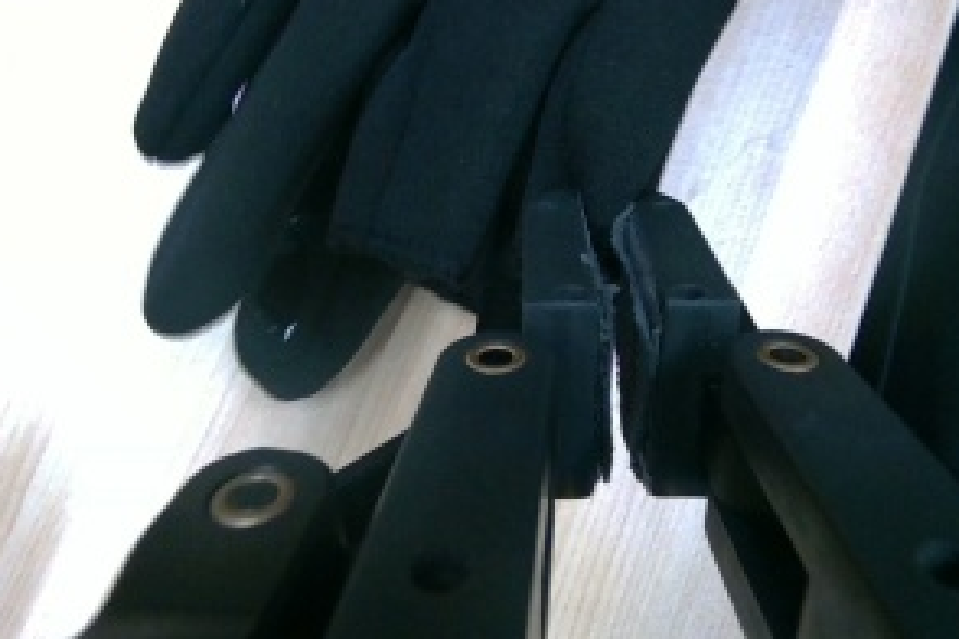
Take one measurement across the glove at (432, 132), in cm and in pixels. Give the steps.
Physical size ≈ 12.8 cm
Endpoints: (138, 132), (673, 132)
Apparent size = 673 − 138 = 535 px
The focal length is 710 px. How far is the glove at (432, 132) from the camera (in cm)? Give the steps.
Distance = focal length × physical size / apparent size = 710 × 12.8 / 535 = 17.0 cm
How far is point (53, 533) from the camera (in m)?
0.159
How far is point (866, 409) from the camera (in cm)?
6.8
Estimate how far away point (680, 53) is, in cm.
17.4
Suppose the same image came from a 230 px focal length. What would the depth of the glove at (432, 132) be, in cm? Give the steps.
Distance = focal length × physical size / apparent size = 230 × 12.8 / 535 = 5.5 cm
